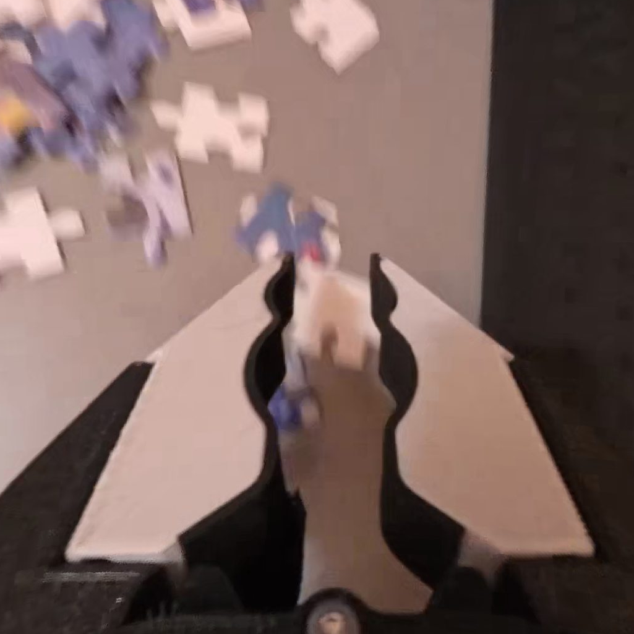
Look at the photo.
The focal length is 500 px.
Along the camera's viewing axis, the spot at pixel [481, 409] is 83 millimeters out.
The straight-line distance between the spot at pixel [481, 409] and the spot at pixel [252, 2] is 200 millimeters.
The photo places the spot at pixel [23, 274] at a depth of 171 millimeters.
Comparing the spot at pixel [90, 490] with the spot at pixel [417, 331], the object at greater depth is the spot at pixel [417, 331].
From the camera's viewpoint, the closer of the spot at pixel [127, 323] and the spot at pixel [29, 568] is the spot at pixel [29, 568].
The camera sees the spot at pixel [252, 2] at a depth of 207 millimeters.
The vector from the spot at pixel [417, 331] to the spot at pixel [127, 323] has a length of 112 millimeters.
